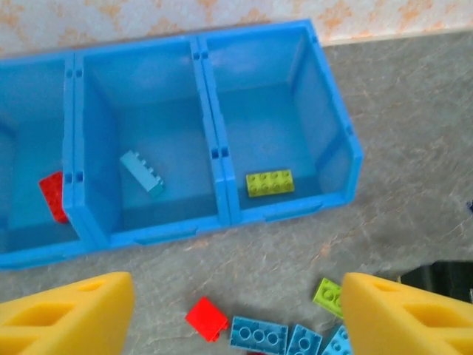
Measured left/right from the fingertips, the blue tray @ (214, 151) sits 2.4 centimetres to the left.
Measured along the approach axis, the fingertips are short of the blue tray @ (214, 151) by 22.5 centimetres.
